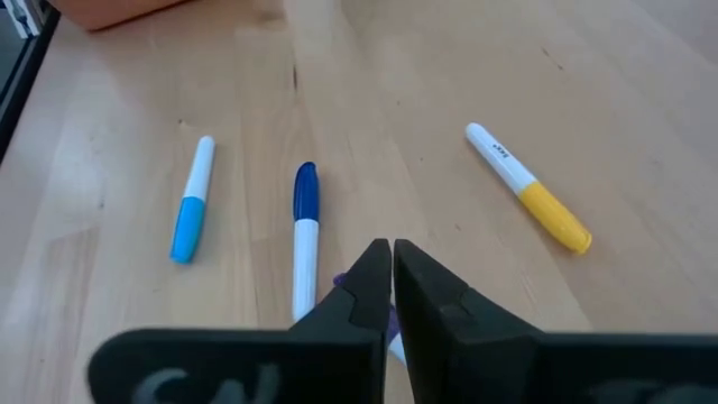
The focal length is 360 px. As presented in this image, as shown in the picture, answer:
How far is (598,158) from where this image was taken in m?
0.191

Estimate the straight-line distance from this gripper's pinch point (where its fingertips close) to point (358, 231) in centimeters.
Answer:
8.3

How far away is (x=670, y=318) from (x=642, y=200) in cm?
5.7

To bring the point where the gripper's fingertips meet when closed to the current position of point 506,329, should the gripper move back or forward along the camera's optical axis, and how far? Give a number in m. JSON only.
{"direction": "back", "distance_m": 0.049}

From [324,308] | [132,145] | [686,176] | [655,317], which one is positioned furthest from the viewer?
[132,145]

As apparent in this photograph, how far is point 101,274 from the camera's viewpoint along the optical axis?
0.666 feet

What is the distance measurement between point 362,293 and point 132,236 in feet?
0.638

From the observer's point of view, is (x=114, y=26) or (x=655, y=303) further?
(x=114, y=26)

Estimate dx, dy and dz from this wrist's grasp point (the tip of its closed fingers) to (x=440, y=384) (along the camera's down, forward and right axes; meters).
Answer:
(0.015, -0.042, 0.005)

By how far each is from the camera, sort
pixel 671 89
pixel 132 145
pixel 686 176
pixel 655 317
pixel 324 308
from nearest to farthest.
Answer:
pixel 324 308, pixel 655 317, pixel 686 176, pixel 671 89, pixel 132 145

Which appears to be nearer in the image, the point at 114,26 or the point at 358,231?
the point at 358,231

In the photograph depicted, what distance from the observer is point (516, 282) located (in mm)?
165

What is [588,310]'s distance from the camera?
0.505ft

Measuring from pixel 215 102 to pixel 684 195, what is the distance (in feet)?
0.936

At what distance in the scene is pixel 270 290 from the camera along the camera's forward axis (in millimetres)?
182

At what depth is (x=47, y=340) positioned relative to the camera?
0.612ft

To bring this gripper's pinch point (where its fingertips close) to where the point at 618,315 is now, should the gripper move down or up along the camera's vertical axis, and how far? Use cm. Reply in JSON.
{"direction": "down", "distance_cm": 2.9}

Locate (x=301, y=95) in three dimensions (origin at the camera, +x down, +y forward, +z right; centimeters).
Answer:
(-7.5, 25.5, -3.9)

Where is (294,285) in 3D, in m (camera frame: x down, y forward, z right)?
(0.039, 0.174, -0.030)

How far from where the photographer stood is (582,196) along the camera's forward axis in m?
0.181

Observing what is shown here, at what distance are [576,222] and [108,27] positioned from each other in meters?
0.431

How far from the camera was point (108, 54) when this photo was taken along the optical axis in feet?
1.072

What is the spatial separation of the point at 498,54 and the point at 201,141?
20.6cm

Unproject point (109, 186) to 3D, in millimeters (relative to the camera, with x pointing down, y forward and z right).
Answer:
(-11, 238, -163)

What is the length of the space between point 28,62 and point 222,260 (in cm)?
32.1

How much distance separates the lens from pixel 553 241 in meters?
0.172
